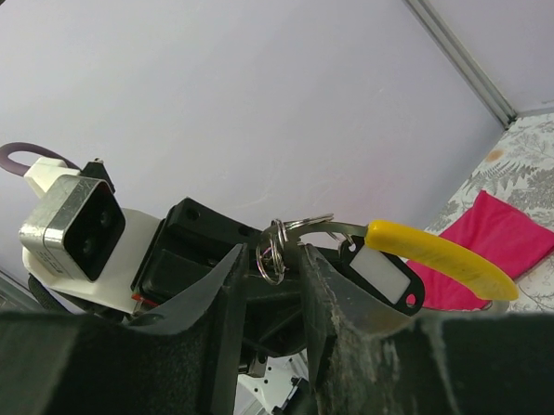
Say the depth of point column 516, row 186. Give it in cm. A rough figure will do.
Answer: 69 centimeters
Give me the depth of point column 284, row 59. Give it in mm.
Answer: 778 millimeters
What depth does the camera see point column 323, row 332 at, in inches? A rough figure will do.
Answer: 3 inches
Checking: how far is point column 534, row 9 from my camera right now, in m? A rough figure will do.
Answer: 0.66 meters
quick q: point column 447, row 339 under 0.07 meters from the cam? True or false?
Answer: True
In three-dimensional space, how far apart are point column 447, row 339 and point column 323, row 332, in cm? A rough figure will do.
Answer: 5 centimeters
